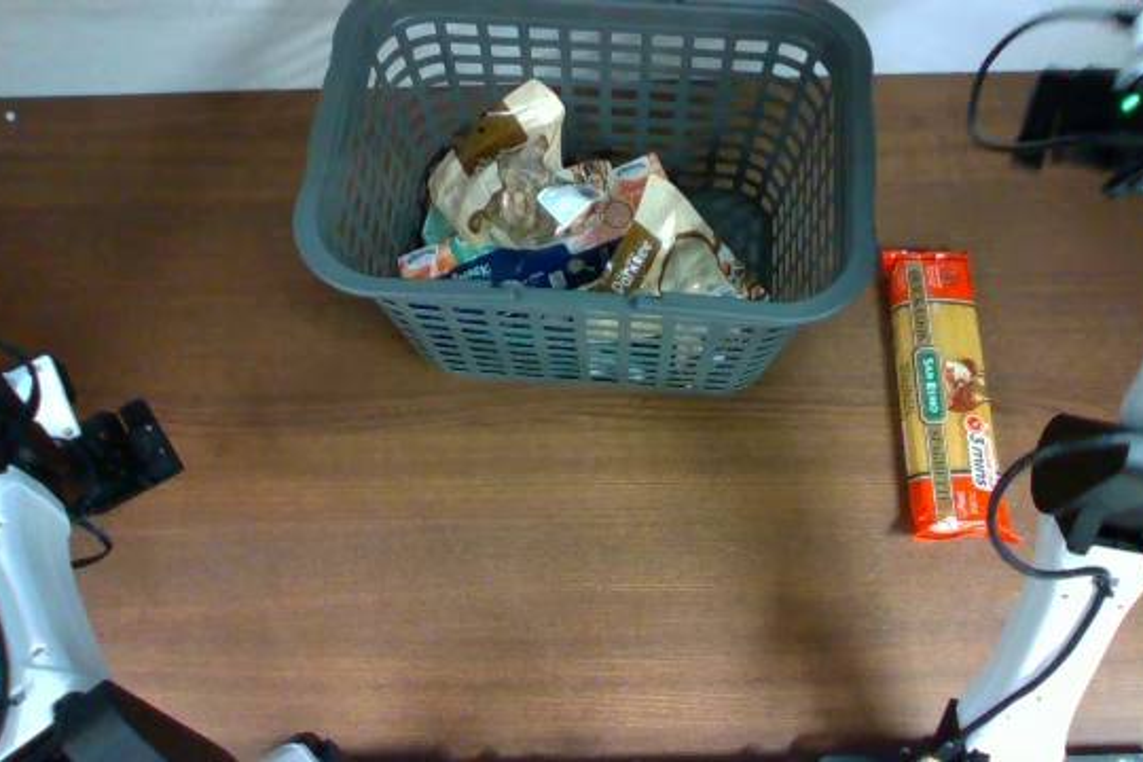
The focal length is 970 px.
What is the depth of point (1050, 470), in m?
0.591
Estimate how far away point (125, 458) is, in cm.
72.0
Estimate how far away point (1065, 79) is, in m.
0.674
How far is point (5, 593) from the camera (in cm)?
46.5
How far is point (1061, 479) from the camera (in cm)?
57.3
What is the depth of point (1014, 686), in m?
0.642
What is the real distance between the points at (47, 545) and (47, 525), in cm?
1.6
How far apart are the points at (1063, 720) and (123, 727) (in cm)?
57.2
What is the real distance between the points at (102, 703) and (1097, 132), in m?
0.672
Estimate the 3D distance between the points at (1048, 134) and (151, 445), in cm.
69.8
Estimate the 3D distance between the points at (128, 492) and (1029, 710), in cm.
65.6
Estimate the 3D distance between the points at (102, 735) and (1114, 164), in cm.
67.5
